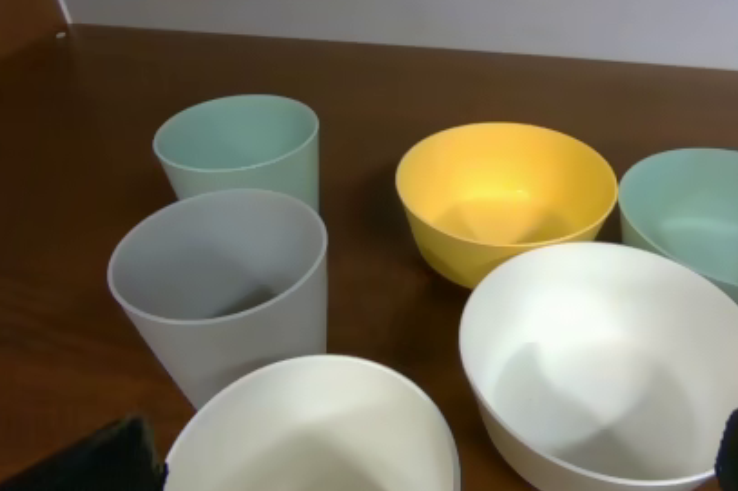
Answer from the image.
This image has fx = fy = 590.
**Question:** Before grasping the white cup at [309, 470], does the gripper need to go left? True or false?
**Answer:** true

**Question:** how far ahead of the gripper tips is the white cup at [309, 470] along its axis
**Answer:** 7.0 centimeters

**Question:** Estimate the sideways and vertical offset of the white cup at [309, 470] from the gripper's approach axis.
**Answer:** left: 4.5 centimeters, down: 8.4 centimeters

